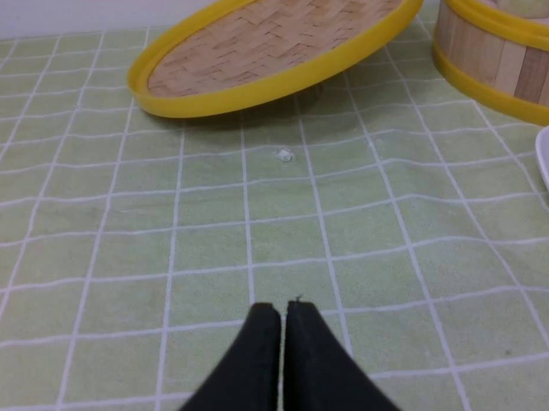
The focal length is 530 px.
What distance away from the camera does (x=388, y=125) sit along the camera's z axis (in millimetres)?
417

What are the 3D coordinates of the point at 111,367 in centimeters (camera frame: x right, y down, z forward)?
(-8.3, 8.3, 27.0)

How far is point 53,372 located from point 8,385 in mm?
22

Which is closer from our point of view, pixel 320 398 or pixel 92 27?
pixel 320 398

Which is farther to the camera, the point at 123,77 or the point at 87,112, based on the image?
the point at 123,77

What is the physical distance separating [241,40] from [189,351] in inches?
13.61

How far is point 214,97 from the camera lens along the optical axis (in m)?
0.371

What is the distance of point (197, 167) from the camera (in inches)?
15.50

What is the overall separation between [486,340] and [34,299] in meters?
0.248

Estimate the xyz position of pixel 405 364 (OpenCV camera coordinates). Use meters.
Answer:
(0.065, 0.079, 0.262)

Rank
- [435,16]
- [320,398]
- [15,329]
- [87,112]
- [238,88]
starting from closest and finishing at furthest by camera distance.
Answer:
[320,398], [15,329], [238,88], [87,112], [435,16]

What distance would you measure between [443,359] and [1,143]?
373mm

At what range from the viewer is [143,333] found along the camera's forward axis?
28.5 centimetres

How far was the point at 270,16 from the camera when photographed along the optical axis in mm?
541

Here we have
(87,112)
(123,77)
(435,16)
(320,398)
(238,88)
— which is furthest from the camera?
(435,16)

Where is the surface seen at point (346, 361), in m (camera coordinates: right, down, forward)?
(0.012, 0.026, 0.089)

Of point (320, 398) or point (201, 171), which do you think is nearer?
point (320, 398)

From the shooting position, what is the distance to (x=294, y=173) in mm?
381

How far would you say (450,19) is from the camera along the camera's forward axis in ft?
1.462

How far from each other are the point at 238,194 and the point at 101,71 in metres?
0.245

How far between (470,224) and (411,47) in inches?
9.81

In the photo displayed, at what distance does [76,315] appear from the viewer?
0.296 metres

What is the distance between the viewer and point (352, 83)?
473mm
